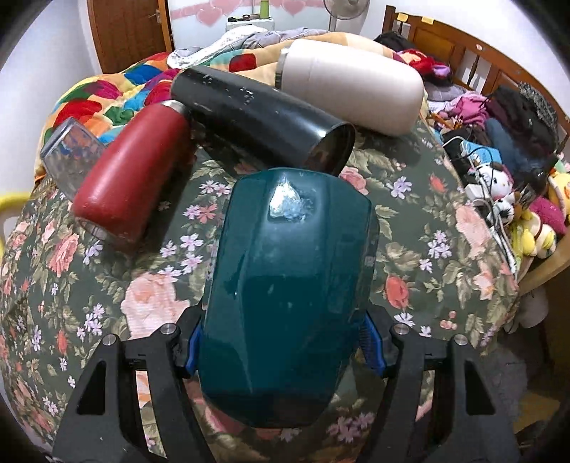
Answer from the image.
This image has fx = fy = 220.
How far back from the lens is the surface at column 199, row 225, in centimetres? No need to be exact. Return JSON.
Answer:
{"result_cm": 15}
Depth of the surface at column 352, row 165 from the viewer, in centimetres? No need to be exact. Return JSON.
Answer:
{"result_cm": 18}
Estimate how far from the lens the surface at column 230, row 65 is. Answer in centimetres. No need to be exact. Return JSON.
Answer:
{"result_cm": 50}
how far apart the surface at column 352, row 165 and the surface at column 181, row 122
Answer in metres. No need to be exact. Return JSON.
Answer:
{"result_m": 0.15}
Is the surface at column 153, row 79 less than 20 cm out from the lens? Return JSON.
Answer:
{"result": false}
